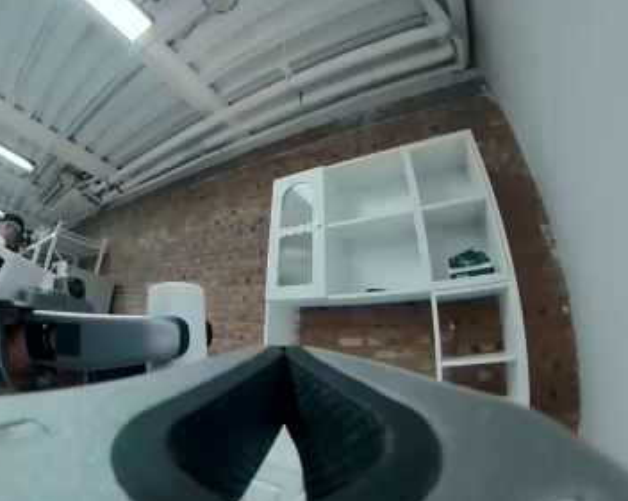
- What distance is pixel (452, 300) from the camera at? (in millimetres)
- Pixel (452, 300) lies at roughly 1189 millimetres from the camera.
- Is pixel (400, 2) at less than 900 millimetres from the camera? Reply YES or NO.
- NO
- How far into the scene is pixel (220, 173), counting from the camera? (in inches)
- The z-distance from the camera to pixel (220, 173) is 95.1 inches.
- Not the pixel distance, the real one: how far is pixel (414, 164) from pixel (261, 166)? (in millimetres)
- Pixel (261, 166) lies at a distance from pixel (414, 164) of about 1320 millimetres.
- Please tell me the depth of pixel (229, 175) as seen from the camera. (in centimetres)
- Pixel (229, 175) sits 234.0 centimetres from the camera.
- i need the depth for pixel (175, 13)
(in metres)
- The distance from the camera to pixel (175, 13) is 1.338 metres.
